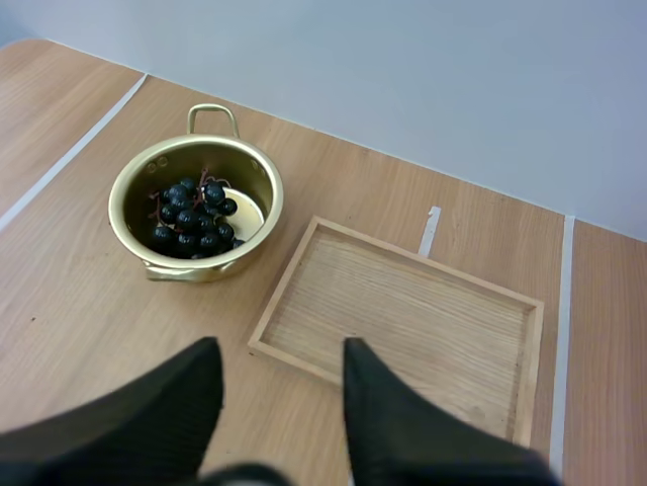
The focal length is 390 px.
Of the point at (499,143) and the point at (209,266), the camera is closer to the point at (209,266).
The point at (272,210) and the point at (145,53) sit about 0.348 m from each other.
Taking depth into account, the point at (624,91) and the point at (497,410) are 0.319 m apart.
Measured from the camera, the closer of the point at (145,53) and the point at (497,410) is the point at (497,410).
